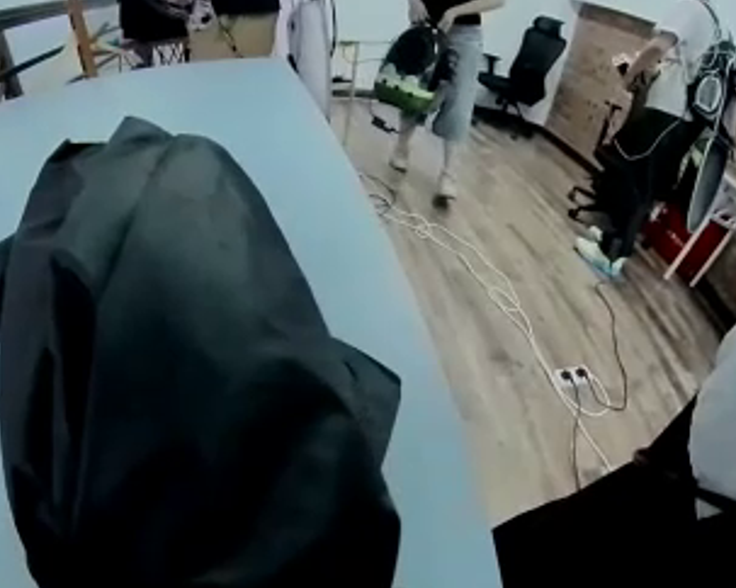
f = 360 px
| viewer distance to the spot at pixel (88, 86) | 2.0 feet |
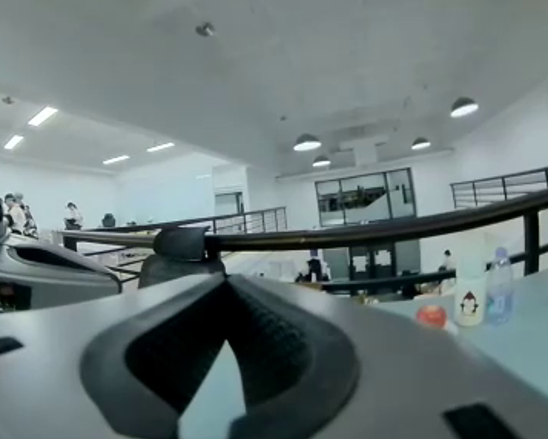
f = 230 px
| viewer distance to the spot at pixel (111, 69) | 5.6 feet |
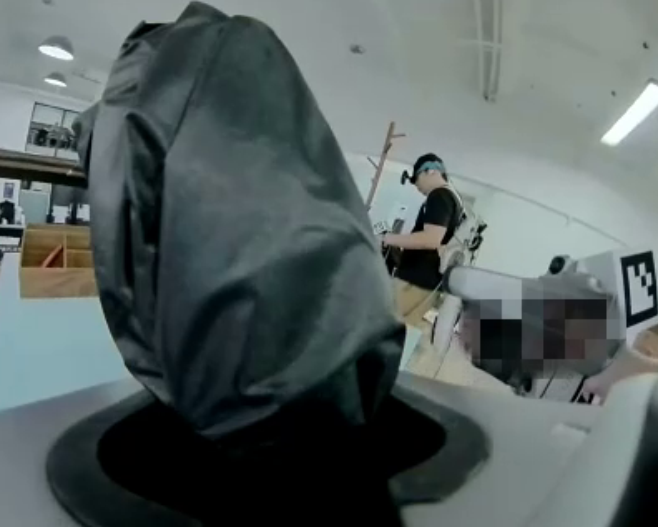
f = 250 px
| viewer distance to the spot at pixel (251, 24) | 0.2 feet |
